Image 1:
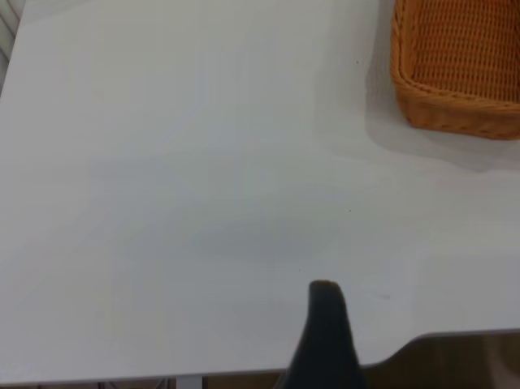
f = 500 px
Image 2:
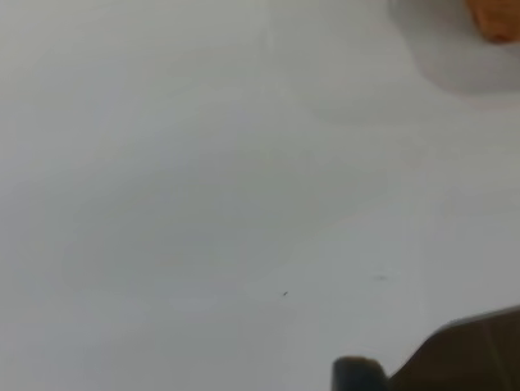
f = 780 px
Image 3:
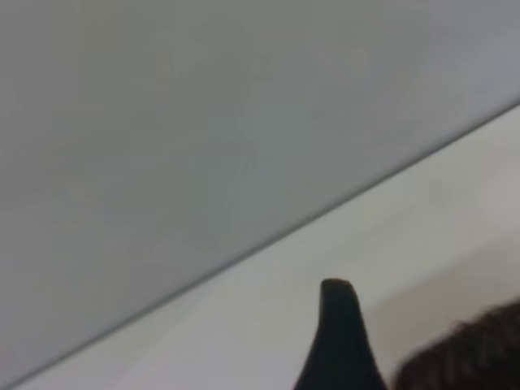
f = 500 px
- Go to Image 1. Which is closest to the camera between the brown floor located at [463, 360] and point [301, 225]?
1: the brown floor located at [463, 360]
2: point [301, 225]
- 2
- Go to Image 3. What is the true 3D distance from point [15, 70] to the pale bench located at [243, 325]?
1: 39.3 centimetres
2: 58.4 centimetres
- 1
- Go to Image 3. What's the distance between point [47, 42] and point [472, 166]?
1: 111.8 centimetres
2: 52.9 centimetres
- 2
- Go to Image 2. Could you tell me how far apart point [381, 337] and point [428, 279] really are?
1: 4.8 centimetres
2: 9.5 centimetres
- 1
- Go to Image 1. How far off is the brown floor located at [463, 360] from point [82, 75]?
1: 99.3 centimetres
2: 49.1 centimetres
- 1
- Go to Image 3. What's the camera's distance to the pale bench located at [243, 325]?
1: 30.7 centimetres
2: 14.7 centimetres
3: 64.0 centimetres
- 3
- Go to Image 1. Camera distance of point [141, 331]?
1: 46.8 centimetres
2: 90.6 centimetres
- 1
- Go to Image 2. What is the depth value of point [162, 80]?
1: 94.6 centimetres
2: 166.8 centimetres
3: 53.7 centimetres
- 3
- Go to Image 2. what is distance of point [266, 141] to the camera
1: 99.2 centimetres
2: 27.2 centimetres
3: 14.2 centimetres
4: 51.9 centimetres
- 4
